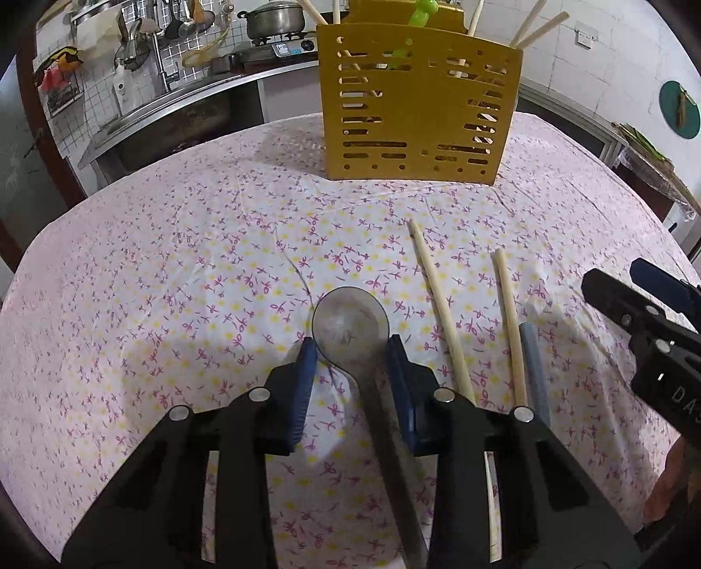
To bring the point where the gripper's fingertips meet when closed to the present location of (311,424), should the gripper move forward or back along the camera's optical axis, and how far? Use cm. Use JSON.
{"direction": "back", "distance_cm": 2.8}

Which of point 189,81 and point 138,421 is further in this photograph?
point 189,81

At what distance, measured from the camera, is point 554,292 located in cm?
13.9

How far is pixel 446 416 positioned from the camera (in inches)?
2.60

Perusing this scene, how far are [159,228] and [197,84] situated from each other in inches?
39.65

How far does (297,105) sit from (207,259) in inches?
37.97

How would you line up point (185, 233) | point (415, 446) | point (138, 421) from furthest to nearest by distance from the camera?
point (185, 233) → point (138, 421) → point (415, 446)

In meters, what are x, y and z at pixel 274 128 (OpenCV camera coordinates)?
(-0.093, -0.186, 0.289)

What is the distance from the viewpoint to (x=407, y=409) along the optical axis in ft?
0.237

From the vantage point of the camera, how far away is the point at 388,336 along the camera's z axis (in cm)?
12.1

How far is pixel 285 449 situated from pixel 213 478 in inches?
2.51

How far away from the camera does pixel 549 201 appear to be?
19.7cm

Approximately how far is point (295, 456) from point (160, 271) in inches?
5.88

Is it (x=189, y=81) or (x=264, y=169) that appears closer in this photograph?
(x=264, y=169)

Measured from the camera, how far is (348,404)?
10.8cm

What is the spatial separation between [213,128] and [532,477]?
102.2 centimetres

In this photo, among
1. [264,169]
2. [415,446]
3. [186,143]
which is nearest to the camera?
[415,446]

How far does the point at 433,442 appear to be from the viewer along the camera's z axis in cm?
6.1

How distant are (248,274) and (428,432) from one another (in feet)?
0.423

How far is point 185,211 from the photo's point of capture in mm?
195

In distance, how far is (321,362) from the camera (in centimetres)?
12.0

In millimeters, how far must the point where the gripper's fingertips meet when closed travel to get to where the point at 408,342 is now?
29

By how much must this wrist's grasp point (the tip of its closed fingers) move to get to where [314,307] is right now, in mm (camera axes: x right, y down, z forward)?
(-18, -20, 8)

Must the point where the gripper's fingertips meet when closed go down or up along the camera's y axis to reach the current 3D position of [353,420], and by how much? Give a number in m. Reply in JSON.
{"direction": "down", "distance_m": 0.025}

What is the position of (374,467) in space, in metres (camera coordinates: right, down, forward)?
(0.010, 0.077, 0.091)

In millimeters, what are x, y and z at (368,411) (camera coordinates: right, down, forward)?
(8, 56, 105)

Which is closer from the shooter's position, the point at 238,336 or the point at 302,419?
the point at 302,419
